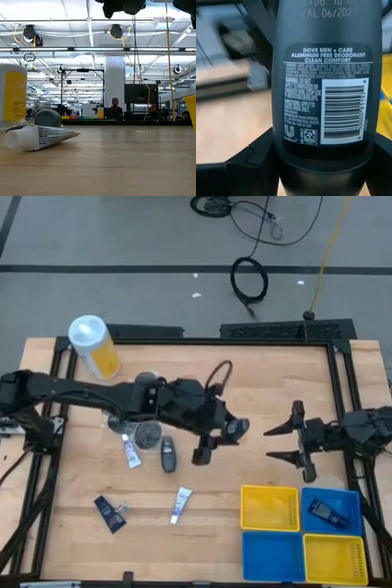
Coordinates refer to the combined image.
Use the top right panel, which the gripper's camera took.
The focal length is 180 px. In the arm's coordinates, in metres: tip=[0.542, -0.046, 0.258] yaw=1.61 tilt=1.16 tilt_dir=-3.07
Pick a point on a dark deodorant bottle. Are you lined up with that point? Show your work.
Dark deodorant bottle: pixel (326, 93)
Spot straight below the gripper: (319, 130)
Error right in the picture: about 0.002 m
Error up in the picture: about -0.018 m (as if seen from straight overhead; perspective puts the point's pixel above the landing spot)
Picture right, in the arm's axes = (cos(yaw), sin(yaw)) = (cos(1.61), sin(1.61)) = (-0.039, 0.999)
Picture up, in the arm's axes = (-sin(yaw), cos(yaw)) = (-0.999, -0.039)
Move = error right * picture right + error up * picture up = 0.002 * (-0.039, 0.999) + (-0.018) * (-0.999, -0.039) = (0.018, 0.003) m
Goal = tip + move = (0.542, -0.046) + (0.018, 0.003) = (0.560, -0.043) m
Distance to move = sqrt(0.018^2 + 0.003^2) = 0.018 m
Lined up (within 0.02 m)? 0.018 < 0.02, so yes
